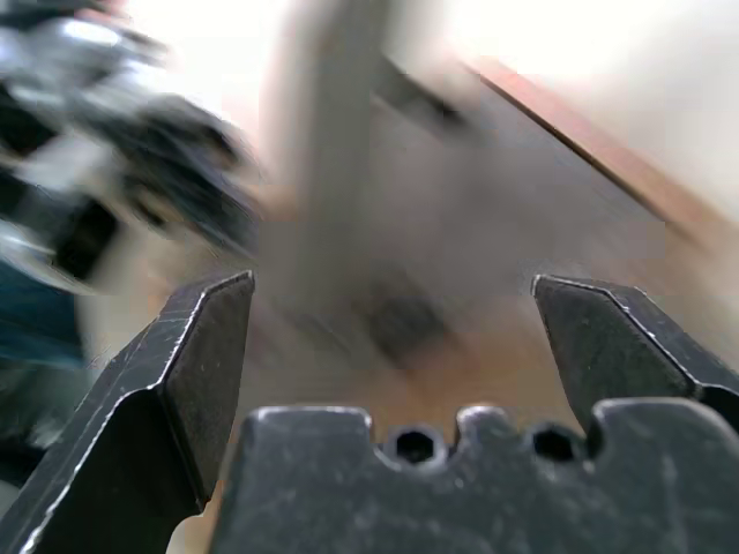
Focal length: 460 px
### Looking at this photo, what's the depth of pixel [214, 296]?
Around 0.079 m.

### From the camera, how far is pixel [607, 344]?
0.076 m, roughly.

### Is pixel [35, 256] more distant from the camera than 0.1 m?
Yes.

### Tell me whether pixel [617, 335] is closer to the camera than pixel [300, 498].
No.

